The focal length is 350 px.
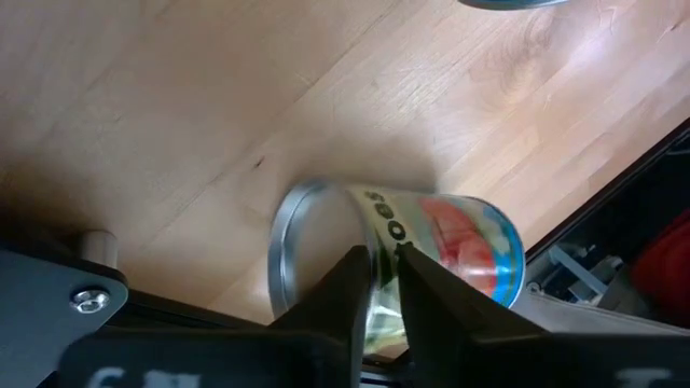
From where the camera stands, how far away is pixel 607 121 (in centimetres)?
28.8

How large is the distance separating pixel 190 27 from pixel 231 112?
31 mm

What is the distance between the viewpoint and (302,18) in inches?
4.64

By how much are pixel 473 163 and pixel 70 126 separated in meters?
0.21

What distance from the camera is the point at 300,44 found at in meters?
0.12

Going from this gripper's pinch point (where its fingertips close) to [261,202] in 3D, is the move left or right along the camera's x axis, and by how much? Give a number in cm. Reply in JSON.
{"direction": "left", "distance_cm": 5.0}

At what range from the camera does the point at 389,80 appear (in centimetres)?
15.2

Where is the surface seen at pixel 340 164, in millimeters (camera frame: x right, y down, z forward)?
(-4, -16, 168)

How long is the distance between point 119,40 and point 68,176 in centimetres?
4.8

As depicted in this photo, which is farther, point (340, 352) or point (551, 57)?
point (551, 57)

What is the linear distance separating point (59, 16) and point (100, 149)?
0.128ft

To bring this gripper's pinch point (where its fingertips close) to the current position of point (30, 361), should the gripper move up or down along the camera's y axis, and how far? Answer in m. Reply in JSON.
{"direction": "down", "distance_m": 0.035}

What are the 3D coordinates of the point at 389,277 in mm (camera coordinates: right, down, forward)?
(13, 25, 108)

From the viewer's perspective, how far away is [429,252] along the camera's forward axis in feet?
0.40

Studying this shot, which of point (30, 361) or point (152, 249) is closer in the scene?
point (30, 361)

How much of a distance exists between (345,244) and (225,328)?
0.10m

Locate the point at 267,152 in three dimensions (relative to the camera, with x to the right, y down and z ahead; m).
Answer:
(-0.033, -0.019, 0.145)

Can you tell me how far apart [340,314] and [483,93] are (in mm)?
165

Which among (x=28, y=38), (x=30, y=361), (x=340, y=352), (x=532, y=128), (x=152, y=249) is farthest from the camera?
(x=532, y=128)

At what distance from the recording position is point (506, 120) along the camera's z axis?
214 mm

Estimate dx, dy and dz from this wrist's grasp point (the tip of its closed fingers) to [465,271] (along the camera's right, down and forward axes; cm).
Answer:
(3.4, 0.8, 2.1)

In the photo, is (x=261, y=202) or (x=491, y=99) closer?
(x=261, y=202)

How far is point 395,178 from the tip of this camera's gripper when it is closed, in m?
0.09

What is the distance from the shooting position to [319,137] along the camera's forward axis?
0.15 metres

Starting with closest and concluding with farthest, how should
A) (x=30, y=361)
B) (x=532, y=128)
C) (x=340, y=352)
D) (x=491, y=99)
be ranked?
(x=340, y=352) < (x=30, y=361) < (x=491, y=99) < (x=532, y=128)

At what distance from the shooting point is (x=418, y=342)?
0.08 metres

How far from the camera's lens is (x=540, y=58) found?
0.636ft
